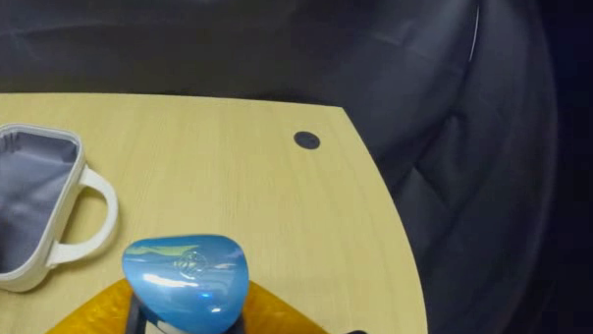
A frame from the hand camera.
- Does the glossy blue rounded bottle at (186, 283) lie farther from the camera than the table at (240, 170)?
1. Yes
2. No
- 2.
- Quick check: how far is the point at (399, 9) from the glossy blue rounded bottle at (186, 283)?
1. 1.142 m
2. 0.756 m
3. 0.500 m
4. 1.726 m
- 2.
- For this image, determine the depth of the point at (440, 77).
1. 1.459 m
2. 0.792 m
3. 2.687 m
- 2.
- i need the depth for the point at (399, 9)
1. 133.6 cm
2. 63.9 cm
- 2.
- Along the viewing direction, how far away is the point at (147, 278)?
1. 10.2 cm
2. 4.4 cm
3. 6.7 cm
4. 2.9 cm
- 1.
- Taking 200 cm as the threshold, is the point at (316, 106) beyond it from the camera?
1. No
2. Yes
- 1.
